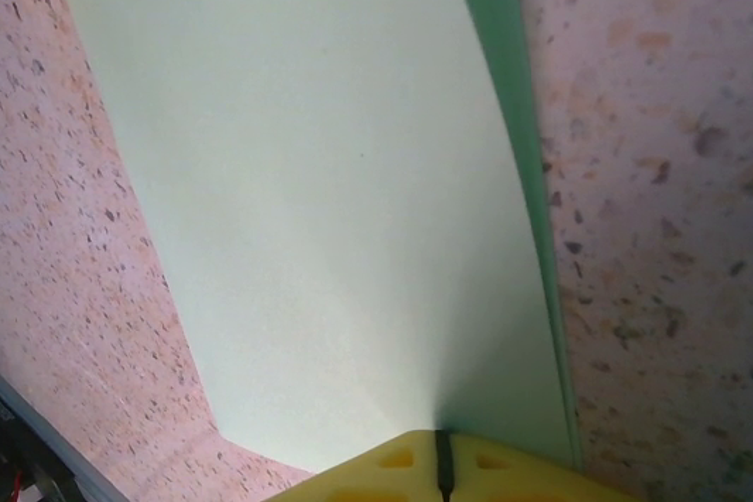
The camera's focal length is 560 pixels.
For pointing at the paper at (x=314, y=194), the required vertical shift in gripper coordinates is up.
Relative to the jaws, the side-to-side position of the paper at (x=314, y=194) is 2 cm to the left.
